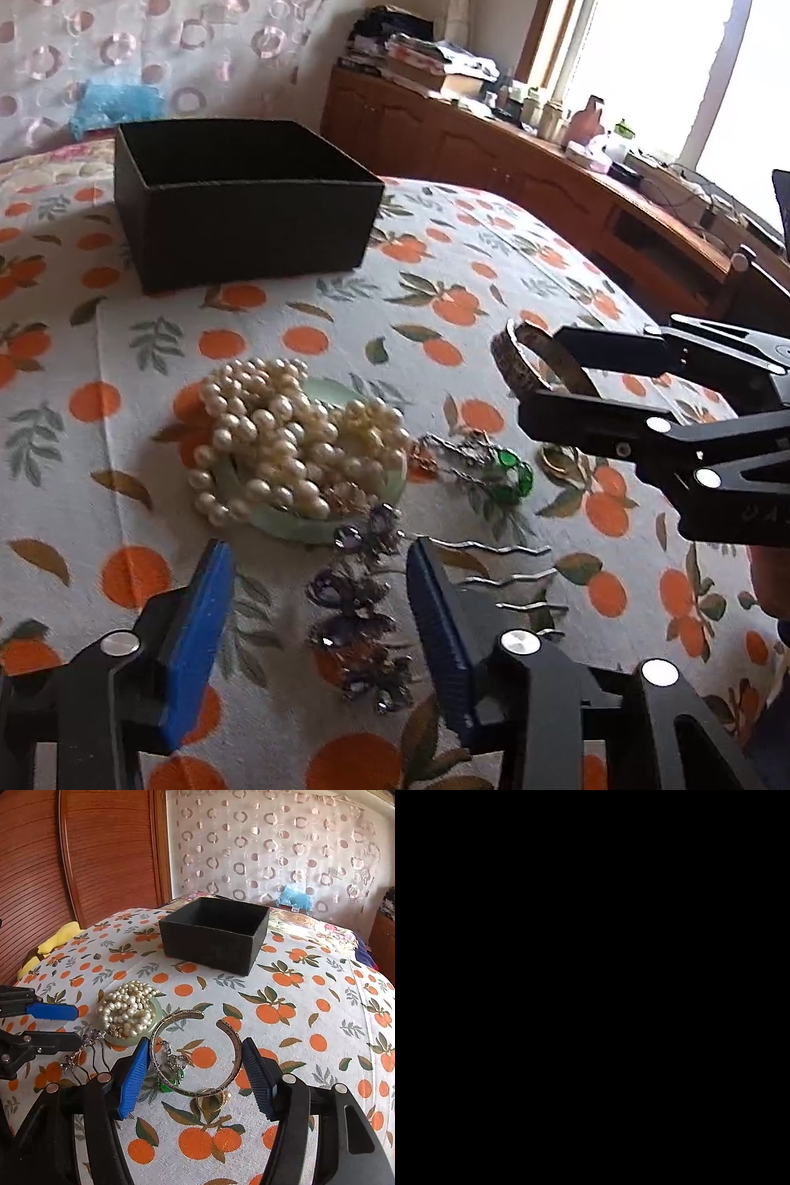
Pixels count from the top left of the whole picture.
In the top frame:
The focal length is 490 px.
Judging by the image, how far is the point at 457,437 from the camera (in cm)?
20.6

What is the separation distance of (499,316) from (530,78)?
193.2 centimetres

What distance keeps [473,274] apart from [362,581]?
24.8 centimetres

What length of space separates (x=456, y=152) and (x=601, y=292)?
54.97 inches

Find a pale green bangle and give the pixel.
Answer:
(297,523)

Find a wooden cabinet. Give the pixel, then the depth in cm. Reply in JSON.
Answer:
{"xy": [558, 183], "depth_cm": 130.5}

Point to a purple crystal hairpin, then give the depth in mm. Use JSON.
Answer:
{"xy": [360, 618], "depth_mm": 124}

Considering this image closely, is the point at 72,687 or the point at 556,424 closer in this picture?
the point at 72,687

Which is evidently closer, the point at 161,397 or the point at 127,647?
the point at 127,647

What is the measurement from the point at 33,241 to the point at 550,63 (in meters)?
2.14

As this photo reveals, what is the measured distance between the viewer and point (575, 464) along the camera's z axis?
0.718ft

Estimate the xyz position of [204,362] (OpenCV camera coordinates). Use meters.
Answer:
(-0.078, -0.014, 0.190)

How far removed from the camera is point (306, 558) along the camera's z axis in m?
0.14

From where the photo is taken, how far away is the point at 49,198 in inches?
9.99

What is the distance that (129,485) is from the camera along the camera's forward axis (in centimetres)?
13.9

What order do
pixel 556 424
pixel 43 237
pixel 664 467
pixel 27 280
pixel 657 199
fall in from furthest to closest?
pixel 657 199 > pixel 43 237 > pixel 27 280 > pixel 556 424 > pixel 664 467

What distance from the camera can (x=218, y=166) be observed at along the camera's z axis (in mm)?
293

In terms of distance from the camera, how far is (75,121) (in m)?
1.38

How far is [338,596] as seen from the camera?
129 mm

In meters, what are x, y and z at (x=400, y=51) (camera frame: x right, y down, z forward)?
(0.080, -1.362, 1.584)

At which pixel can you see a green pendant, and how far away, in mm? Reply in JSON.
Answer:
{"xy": [510, 462], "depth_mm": 199}
